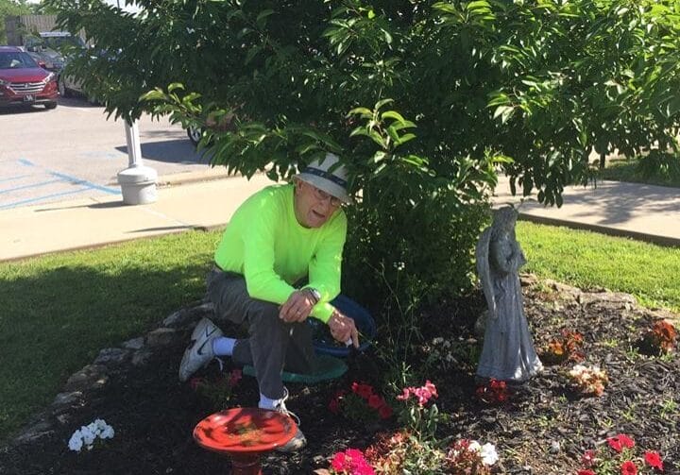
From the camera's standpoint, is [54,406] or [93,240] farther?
[93,240]

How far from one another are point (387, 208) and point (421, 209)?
646mm

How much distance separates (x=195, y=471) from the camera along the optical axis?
3088 millimetres

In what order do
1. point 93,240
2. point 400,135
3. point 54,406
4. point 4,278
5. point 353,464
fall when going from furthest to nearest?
point 93,240
point 4,278
point 54,406
point 400,135
point 353,464

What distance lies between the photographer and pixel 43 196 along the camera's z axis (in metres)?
9.49

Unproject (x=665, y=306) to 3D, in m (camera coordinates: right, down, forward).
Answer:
(2.07, 0.44, 4.89)

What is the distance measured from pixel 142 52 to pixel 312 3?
92 centimetres

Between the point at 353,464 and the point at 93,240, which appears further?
the point at 93,240

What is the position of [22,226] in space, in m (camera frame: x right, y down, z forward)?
(-3.18, -0.11, 7.69)

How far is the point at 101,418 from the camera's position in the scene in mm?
3572

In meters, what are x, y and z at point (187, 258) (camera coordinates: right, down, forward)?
(-1.26, 0.17, 6.34)

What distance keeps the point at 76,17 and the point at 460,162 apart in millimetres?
2172

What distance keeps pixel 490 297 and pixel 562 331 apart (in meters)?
0.94

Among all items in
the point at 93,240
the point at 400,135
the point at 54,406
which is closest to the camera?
the point at 400,135

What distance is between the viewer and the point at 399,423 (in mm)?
3328

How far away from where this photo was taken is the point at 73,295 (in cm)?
548

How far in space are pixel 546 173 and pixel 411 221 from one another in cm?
95

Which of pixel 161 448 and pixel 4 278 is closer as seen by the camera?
pixel 161 448

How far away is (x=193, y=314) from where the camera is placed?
484cm

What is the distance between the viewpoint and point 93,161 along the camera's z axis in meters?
12.0

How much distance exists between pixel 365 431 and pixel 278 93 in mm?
1533

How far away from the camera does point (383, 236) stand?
14.5 feet

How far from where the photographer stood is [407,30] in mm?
3369
